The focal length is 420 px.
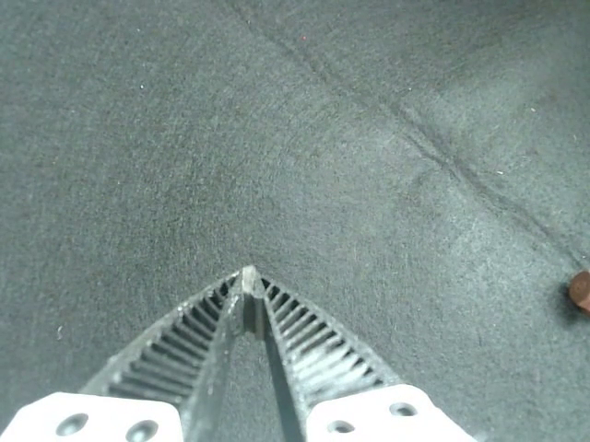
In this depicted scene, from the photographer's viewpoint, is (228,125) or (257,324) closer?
(257,324)

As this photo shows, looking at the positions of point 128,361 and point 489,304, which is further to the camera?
point 489,304

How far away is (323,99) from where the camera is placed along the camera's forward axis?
19.9 cm

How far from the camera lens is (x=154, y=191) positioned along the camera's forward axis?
0.18 meters

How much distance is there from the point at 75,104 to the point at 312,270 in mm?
129

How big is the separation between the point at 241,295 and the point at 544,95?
187mm

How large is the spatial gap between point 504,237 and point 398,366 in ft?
0.24

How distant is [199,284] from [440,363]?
0.314 ft

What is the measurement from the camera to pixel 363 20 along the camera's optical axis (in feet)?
0.72

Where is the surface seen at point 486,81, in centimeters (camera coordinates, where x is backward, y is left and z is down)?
(-21.1, -10.0, -6.7)

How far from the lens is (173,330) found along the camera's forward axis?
3.87 inches

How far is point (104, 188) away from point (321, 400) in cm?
13.4

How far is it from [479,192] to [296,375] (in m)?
0.14

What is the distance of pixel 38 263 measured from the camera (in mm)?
161

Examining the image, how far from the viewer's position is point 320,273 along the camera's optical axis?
0.548 feet

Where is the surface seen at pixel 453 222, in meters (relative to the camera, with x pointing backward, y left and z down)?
(-0.180, -0.071, 0.003)

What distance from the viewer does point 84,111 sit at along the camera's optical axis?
18.8cm

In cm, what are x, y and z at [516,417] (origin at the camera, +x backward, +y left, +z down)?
(-15.2, -8.4, 7.4)

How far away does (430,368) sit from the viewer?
0.514ft

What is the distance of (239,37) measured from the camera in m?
0.21

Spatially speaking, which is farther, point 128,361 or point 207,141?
point 207,141
